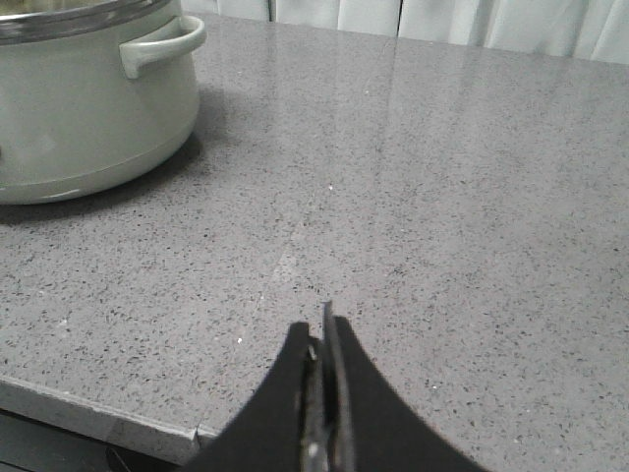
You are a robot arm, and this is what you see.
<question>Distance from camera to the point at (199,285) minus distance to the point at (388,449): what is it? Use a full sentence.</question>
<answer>The camera's distance to the point at (199,285) is greater than its distance to the point at (388,449) by 10.2 inches.</answer>
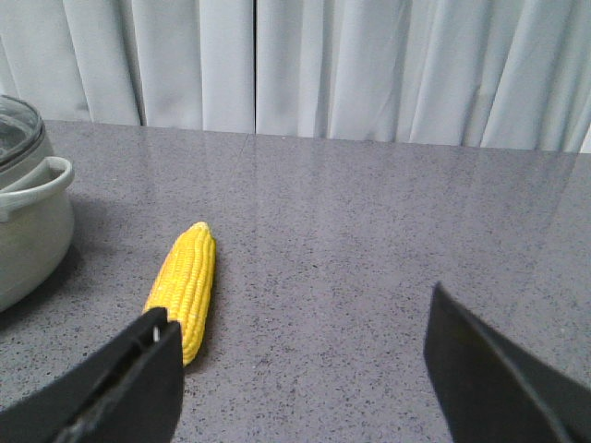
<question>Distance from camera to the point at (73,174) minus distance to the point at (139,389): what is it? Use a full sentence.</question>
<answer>The camera's distance to the point at (73,174) is greater than its distance to the point at (139,389) by 11.5 inches.</answer>
